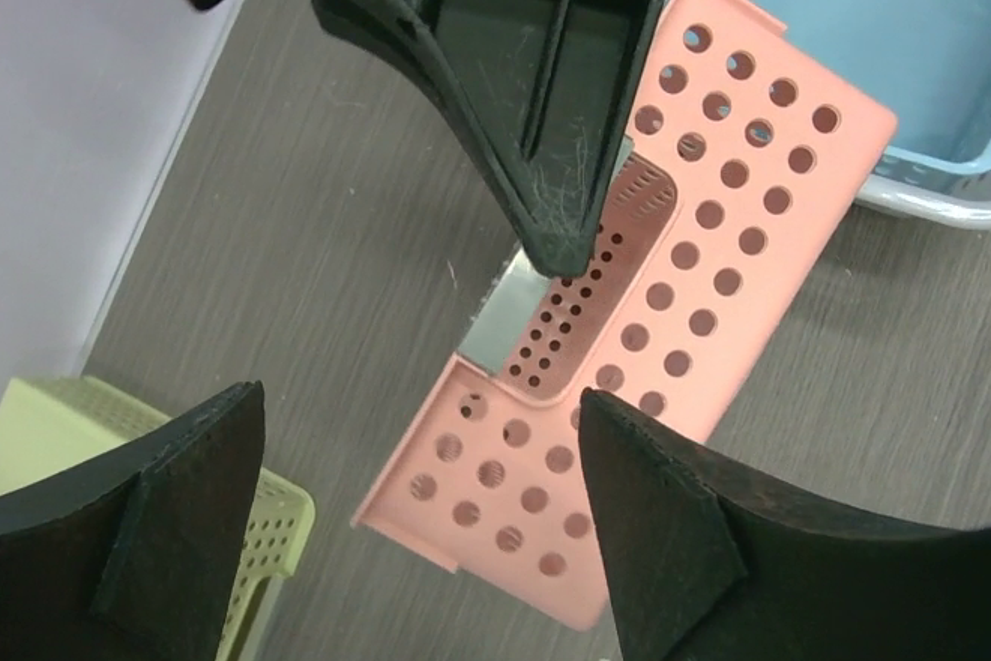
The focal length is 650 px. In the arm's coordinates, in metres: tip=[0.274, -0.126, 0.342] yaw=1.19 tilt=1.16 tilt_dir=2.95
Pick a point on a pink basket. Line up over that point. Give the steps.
Pink basket: at (760, 137)
Going straight down, the gripper lands at: (490, 424)
Error right in the image ≈ 0.085 m
Error up in the image ≈ 0.088 m
Image right, in the arm's axes = (cos(yaw), sin(yaw)) = (cos(1.19), sin(1.19)) = (0.372, 0.928)
Image up, in the arm's axes = (-sin(yaw), cos(yaw)) = (-0.928, 0.372)
Move = error right × image right + error up × image up = 0.085 × (0.372, 0.928) + 0.088 × (-0.928, 0.372) = (-0.050, 0.112) m
New position = tip + move = (0.274, -0.126) + (-0.050, 0.112) = (0.224, -0.014) m
Distance to move = √((-0.050)² + 0.112²) = 0.123 m
Lined up already (within 0.02 m)? 0.123 ≥ 0.02, so no
